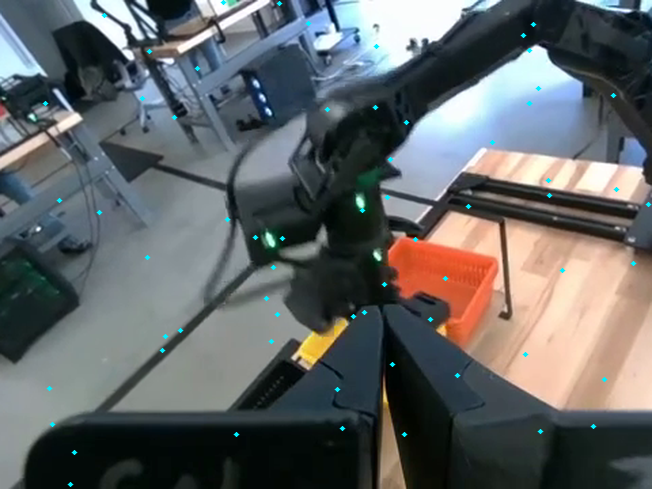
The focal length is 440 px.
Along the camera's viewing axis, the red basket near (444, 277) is 0.62 m out.
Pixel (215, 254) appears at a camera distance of 2.61 m.
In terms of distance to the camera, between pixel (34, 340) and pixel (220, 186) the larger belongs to pixel (220, 186).
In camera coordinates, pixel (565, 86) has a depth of 2.71 m.
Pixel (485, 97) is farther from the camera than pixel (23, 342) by 0.41 m.
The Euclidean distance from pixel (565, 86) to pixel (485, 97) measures 0.49 m.
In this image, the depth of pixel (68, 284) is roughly 2.72 m.
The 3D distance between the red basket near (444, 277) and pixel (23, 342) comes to 2.76 m.
